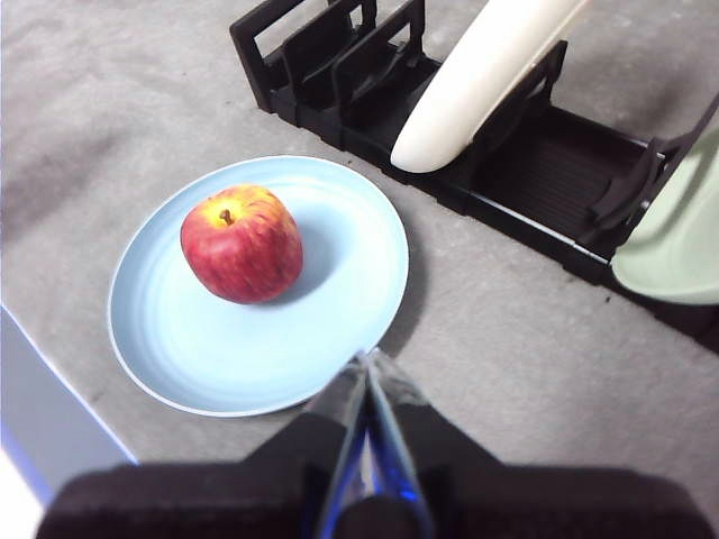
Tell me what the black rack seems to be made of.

The black rack looks like it is made mostly of plastic.

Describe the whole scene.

A light blue plate with a red and yellow apple on it rests on a grey surface, just beyond the tips of a dark gripper. Behind it, a black rack holds a cream-white dish and a pale green one standing on edge. A blue-grey and white edge shows in the lower left corner.

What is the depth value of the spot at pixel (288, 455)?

about 81 mm

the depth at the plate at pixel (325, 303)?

about 334 mm

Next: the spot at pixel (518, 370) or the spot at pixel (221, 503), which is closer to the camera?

the spot at pixel (221, 503)

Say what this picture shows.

A red and yellow apple sits on a light blue plate in front of a gripper, with a black dish rack holding pale dishes nearby.

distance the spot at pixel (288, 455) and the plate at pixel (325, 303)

about 253 mm

